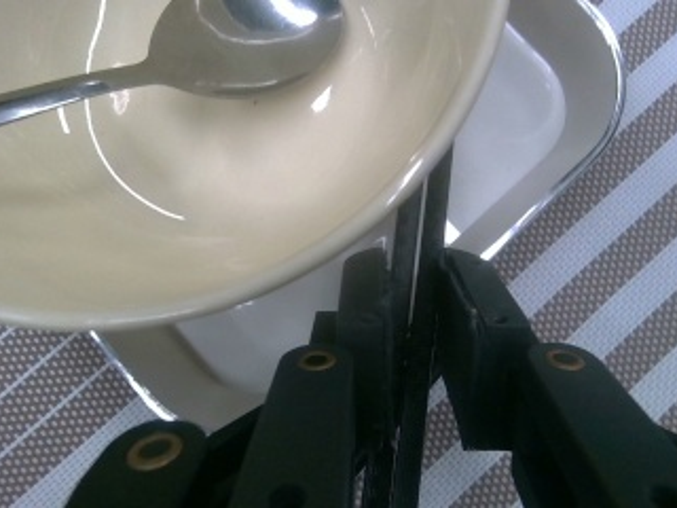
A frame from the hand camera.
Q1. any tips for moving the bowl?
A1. keep it level and move it slowly so the spoon inside doesn't slide out.

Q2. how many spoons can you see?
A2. there's just one spoon.

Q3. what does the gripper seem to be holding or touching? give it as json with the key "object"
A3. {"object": "rim of the cream bowl"}

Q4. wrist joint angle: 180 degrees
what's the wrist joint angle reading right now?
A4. 180 degrees

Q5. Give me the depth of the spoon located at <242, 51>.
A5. The spoon located at <242, 51> sits about 113 mm away.

